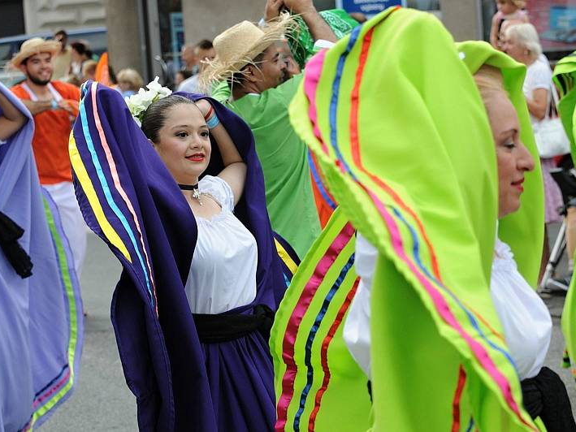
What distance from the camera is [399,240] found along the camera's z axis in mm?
2019

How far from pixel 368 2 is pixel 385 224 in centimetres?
621

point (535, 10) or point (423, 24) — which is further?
point (535, 10)

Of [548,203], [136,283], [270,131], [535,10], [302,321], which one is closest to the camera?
[302,321]

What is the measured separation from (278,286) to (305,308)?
1255mm

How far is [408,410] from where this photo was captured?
2.22 m

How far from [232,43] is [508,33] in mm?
3408

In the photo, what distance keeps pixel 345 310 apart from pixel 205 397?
93 centimetres

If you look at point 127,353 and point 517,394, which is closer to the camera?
point 517,394

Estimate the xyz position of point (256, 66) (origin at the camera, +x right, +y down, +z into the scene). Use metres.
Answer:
(-0.13, -0.63, 5.02)

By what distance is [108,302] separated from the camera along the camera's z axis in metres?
8.70

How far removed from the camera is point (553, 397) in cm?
237

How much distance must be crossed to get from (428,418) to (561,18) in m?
10.1

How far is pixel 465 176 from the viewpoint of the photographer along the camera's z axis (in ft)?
6.99

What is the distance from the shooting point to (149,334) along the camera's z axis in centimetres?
336

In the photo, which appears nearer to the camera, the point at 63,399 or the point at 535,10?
the point at 63,399

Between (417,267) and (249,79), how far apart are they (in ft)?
10.3

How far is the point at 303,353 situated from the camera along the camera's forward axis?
2.78 m

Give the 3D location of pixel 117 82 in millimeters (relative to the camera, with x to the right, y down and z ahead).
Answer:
(-1544, -1210, 10794)

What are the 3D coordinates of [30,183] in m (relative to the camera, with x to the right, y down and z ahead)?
(-1.18, -0.15, 5.47)

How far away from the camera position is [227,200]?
12.8 feet

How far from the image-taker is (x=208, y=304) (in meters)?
3.71

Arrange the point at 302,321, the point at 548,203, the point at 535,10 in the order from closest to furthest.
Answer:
the point at 302,321 → the point at 548,203 → the point at 535,10
